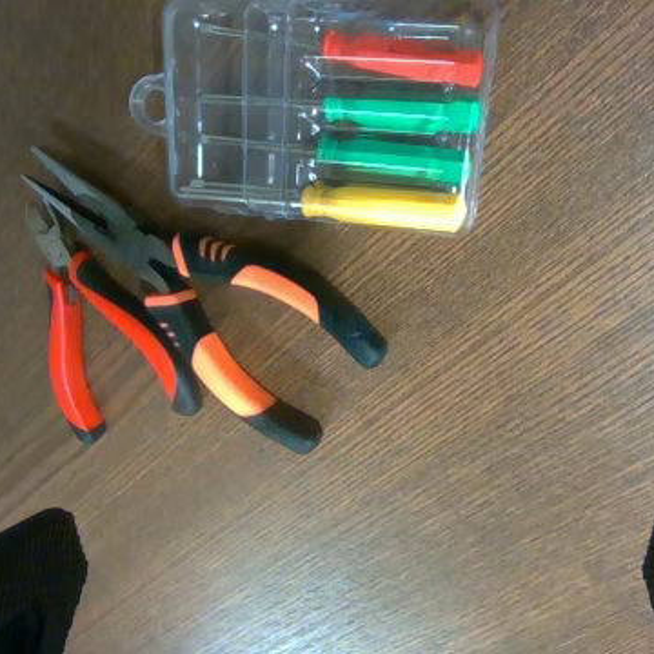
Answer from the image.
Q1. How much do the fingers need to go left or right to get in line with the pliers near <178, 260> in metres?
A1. For the pliers near <178, 260>: 0.072 metres left.

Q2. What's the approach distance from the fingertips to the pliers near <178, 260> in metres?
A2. Approx. 0.145 metres.

